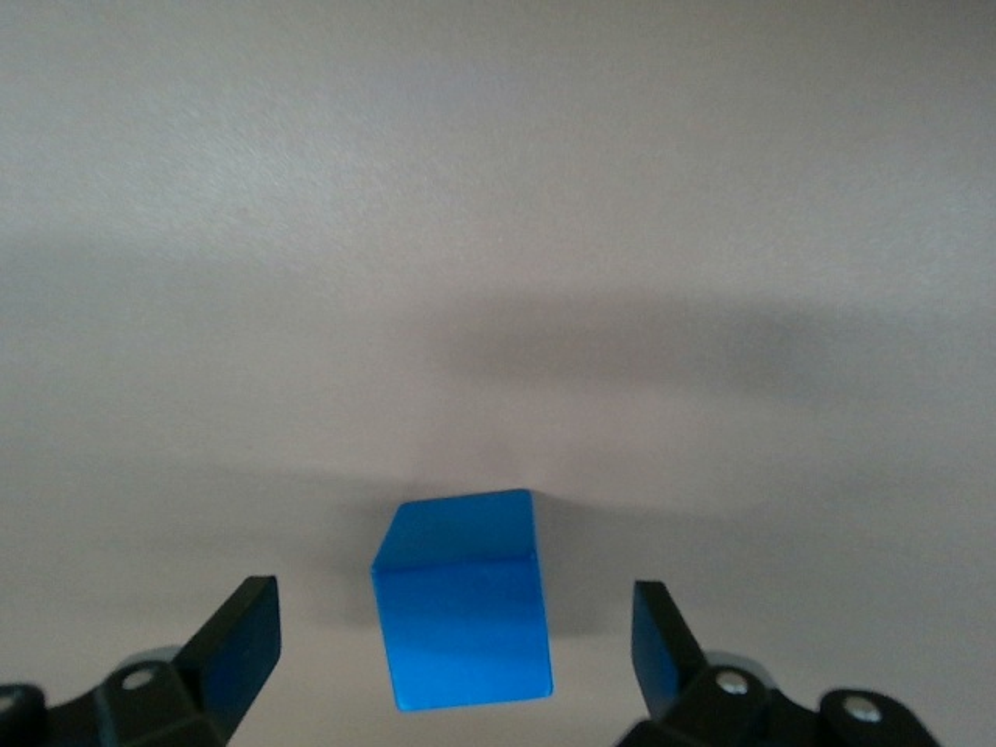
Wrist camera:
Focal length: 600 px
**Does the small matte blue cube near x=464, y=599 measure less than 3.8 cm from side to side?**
No.

